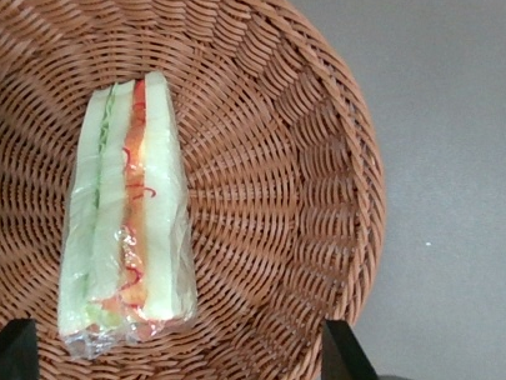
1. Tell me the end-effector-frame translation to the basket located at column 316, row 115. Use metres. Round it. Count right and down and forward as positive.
+0.07, -0.06, +0.13
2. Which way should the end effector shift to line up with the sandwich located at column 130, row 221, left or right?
left
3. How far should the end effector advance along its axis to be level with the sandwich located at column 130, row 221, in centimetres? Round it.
6
